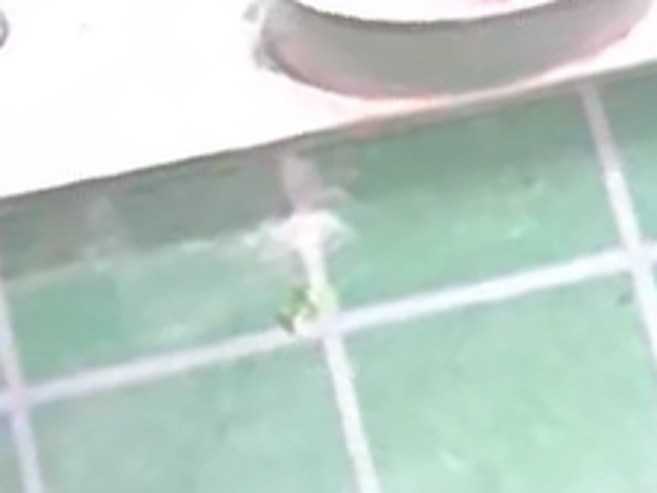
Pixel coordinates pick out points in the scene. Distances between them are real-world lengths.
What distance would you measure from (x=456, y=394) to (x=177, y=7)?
7.0 centimetres

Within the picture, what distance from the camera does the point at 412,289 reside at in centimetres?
32.2

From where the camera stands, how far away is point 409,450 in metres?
0.31

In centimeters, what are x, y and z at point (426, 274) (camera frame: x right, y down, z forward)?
(1.5, 0.4, 32.3)

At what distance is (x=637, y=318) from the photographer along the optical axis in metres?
0.32

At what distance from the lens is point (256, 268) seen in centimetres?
32.4

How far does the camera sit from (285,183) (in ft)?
1.07

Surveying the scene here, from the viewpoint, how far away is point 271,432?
0.32 meters

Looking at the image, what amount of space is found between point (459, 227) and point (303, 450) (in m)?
0.04

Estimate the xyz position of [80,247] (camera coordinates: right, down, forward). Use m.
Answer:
(-0.038, 0.000, 0.324)

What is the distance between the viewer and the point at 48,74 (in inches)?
12.30

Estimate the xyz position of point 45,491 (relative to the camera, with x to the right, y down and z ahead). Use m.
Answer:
(-0.042, 0.036, 0.312)

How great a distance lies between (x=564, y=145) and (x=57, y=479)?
0.304ft

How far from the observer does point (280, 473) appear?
311 mm

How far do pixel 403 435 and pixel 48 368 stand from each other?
5.4cm

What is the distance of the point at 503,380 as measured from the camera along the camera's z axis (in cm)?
31.6

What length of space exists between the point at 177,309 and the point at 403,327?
0.113 ft

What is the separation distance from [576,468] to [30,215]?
9.0 cm
